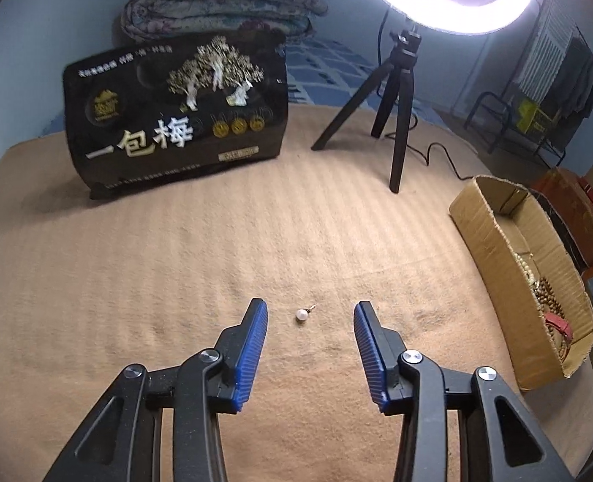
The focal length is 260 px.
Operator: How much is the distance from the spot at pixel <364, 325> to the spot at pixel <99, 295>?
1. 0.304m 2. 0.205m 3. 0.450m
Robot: 2.
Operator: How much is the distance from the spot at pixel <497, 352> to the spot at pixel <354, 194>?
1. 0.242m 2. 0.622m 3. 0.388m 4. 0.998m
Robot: 1.
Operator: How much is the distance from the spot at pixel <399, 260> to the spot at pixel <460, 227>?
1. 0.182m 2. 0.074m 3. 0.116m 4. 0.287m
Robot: 3.
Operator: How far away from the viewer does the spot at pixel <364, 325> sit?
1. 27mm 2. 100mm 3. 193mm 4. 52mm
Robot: 2.
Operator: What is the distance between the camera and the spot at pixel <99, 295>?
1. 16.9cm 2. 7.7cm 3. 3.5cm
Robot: 1.
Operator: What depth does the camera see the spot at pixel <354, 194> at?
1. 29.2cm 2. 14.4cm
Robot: 1.
